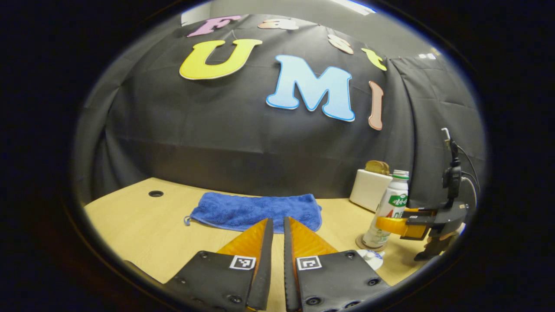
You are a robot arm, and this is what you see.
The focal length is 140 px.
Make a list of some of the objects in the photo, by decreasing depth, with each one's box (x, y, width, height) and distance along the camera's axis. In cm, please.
1. blue letter M: [266, 55, 89, 67], 51.7 cm
2. blue towel: [184, 192, 138, 41], 33.1 cm

